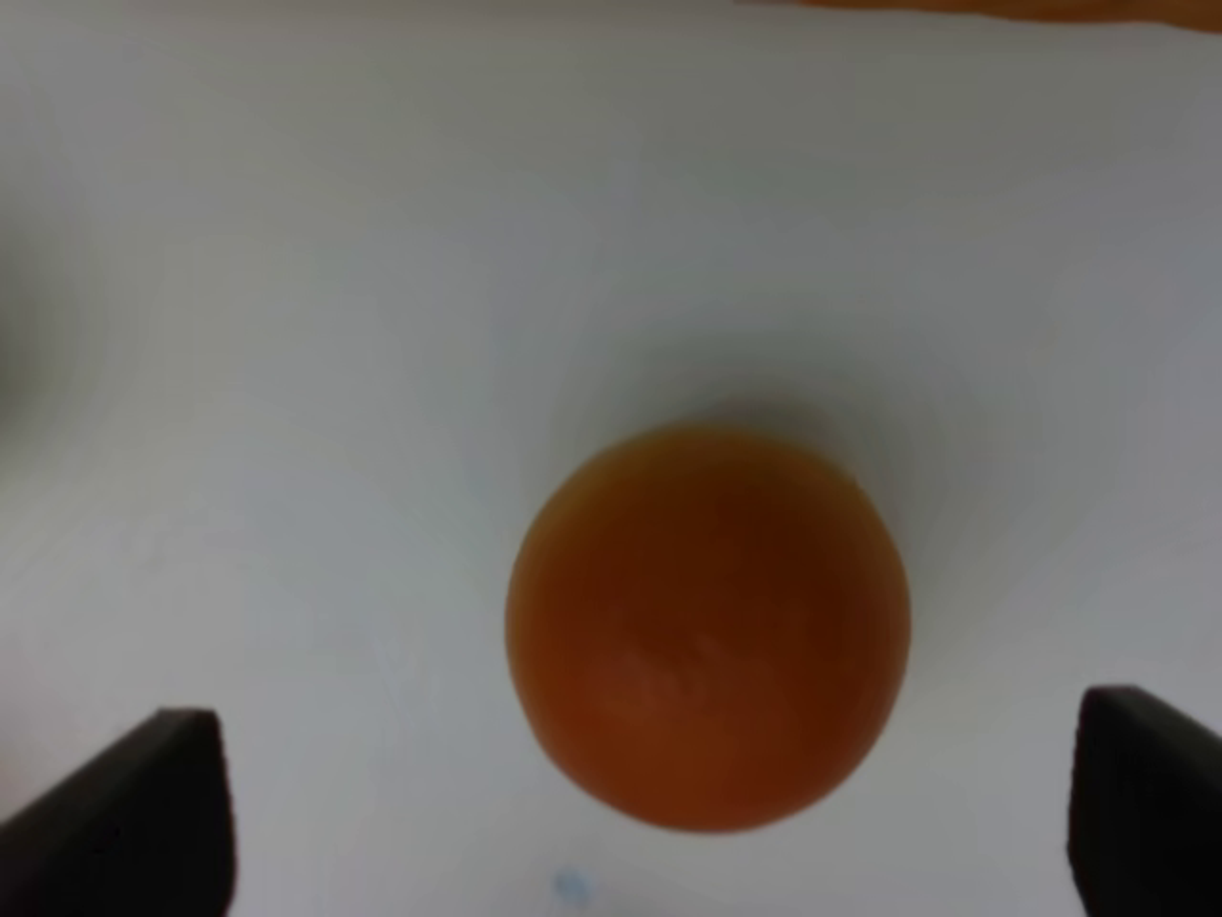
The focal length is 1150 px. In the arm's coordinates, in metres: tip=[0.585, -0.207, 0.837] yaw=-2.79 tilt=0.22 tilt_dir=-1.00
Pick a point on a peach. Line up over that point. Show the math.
Peach: pixel (705, 619)
Going straight down, the gripper lands at: (657, 595)
Offset right in the image ≈ 0.008 m
Offset up in the image ≈ -0.003 m
Image right, in the arm's axes = (cos(yaw), sin(yaw)) = (cos(-2.79), sin(-2.79)) = (-0.939, -0.344)
Image up, in the arm's axes = (-sin(yaw), cos(yaw)) = (0.344, -0.939)
Move = offset right * image right + offset up * image up = 0.008 * (-0.939, -0.344) + (-0.003) * (0.344, -0.939) = (-0.009, 0.000) m
Goal = tip + move = (0.585, -0.207) + (-0.009, 0.000) = (0.576, -0.207) m
Distance to move = sqrt((-0.009)^2 + 0.000^2) = 0.009 m
Lined up before moving (within 0.02 m)? 0.009 < 0.02, so yes
